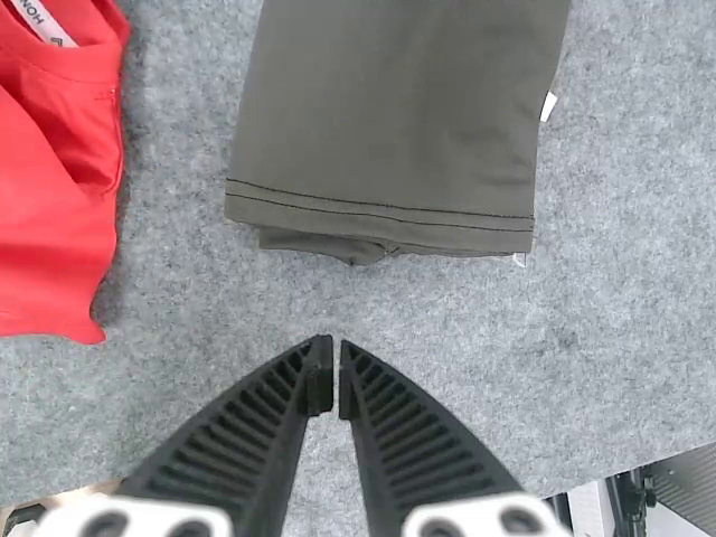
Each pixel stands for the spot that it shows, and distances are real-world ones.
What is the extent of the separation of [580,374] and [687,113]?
17.5 cm

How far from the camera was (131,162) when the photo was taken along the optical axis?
250 millimetres

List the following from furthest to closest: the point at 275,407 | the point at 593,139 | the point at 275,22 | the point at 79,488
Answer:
the point at 593,139 > the point at 79,488 > the point at 275,22 > the point at 275,407

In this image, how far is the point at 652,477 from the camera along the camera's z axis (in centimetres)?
104.4

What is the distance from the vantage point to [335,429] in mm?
291

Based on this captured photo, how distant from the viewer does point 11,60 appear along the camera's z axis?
0.211m

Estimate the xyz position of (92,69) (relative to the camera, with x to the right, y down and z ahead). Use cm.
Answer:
(-11.8, -8.5, 21.5)

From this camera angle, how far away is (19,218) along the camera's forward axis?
23.3cm

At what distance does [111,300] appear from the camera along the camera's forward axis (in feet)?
0.843

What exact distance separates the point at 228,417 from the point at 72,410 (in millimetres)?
208

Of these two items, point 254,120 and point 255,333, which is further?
point 255,333

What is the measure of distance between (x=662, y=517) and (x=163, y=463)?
1226 millimetres

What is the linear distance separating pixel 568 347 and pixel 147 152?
267 millimetres

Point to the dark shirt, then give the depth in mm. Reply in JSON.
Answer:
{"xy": [391, 123], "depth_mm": 254}

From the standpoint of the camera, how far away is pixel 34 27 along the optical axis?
0.210 meters

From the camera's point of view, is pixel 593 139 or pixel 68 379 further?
pixel 593 139

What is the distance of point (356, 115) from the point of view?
0.251 m

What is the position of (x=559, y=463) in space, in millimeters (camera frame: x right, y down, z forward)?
(123, 126, 328)
